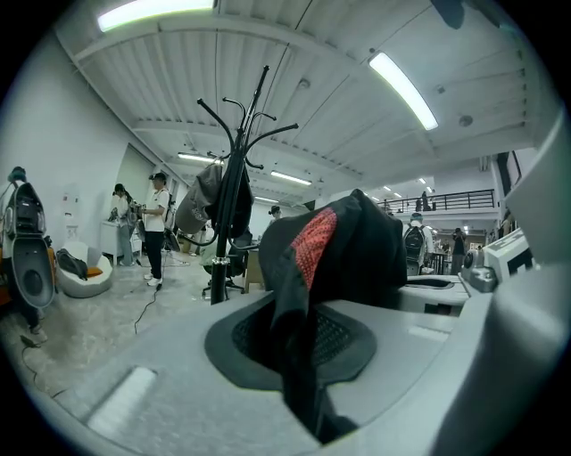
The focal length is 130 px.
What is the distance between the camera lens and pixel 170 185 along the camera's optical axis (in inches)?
150.04

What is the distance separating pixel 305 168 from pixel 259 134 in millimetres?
1602

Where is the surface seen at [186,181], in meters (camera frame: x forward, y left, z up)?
(4.117, 3.518, 1.594)

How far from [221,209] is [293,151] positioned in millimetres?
2705

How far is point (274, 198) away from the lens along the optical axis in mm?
4646

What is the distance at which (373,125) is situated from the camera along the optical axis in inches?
63.19

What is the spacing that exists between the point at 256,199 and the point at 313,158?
7.900ft

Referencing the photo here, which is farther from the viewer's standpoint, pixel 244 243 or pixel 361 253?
pixel 244 243

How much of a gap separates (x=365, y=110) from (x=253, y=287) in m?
3.30

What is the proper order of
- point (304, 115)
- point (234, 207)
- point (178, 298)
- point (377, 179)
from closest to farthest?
point (234, 207) → point (178, 298) → point (304, 115) → point (377, 179)

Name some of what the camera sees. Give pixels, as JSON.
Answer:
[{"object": "cloth", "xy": [338, 258]}]

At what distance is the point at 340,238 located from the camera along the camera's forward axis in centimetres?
9.5

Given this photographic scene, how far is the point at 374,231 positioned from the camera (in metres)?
0.10

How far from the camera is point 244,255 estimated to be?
6.661 feet

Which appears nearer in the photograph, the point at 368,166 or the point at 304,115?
the point at 304,115

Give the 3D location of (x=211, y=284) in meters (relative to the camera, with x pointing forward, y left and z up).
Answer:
(0.416, 0.254, -0.209)

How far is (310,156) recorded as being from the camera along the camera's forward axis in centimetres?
277.5

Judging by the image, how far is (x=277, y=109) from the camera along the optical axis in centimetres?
169.9
